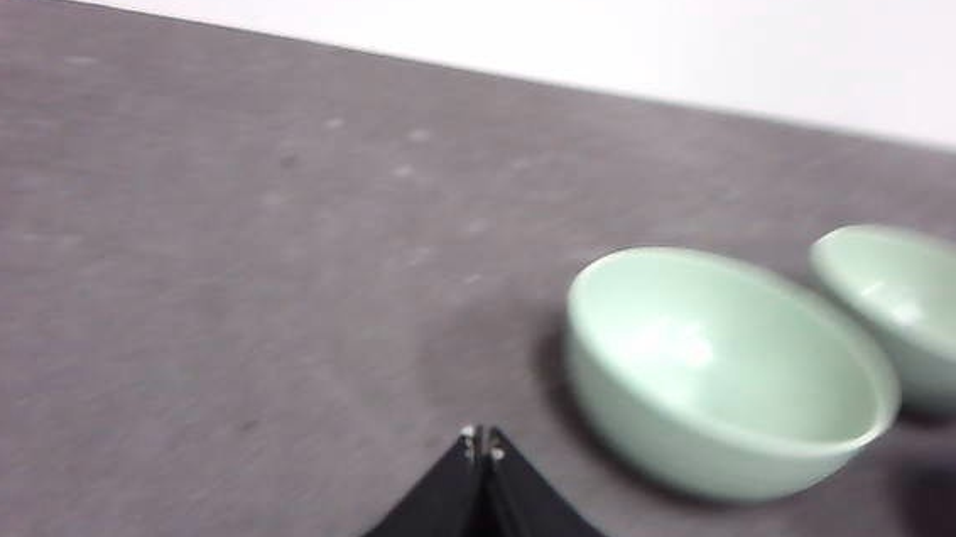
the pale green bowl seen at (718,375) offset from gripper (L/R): right by 12 centimeters
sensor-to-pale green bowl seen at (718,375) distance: 38 centimeters
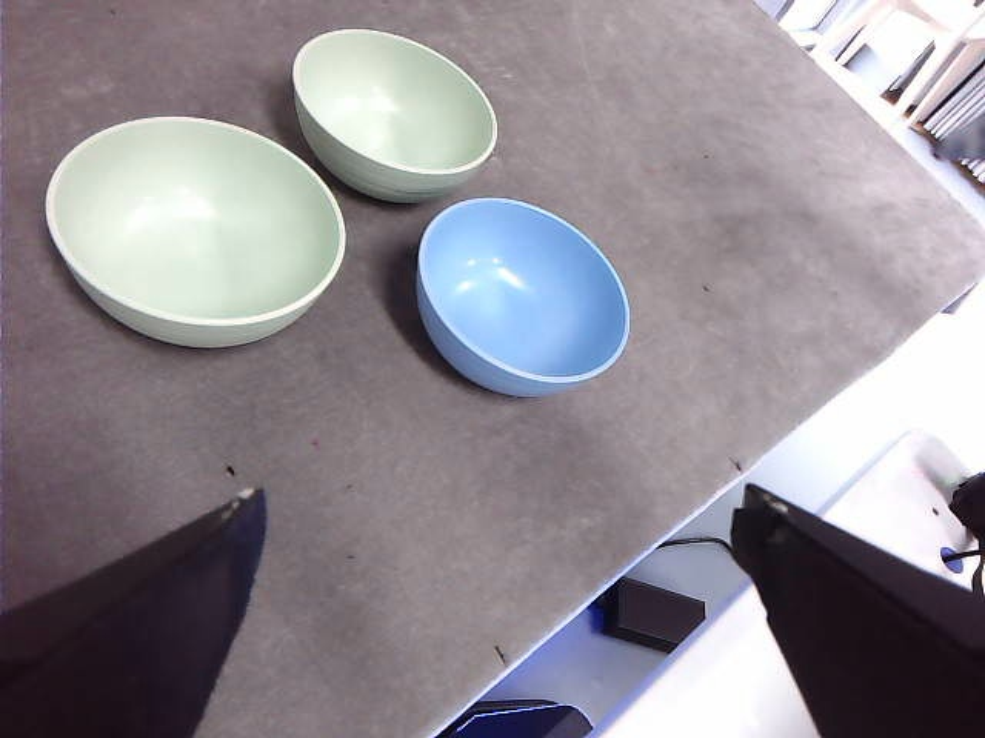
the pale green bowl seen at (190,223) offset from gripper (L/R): left by 18 centimeters
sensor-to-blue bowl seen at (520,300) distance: 48 centimeters
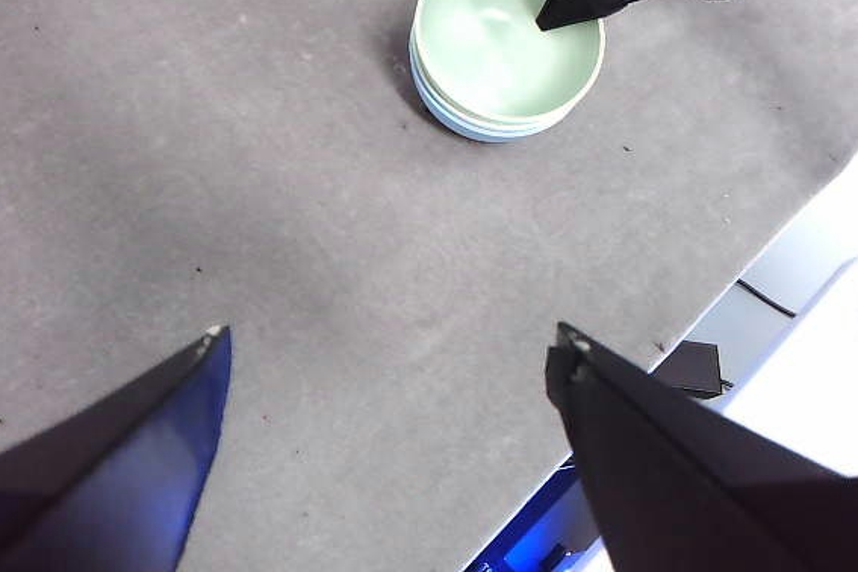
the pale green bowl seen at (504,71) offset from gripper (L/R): right by 9 centimeters
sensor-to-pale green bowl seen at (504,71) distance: 55 centimeters
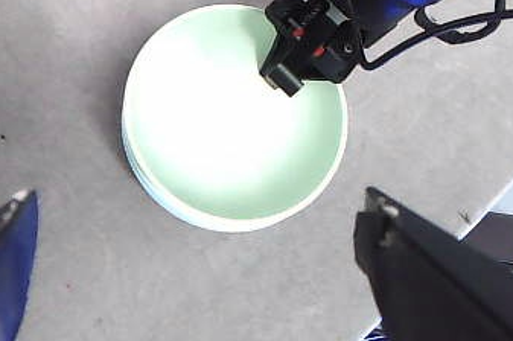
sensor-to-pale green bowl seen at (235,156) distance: 47 centimeters
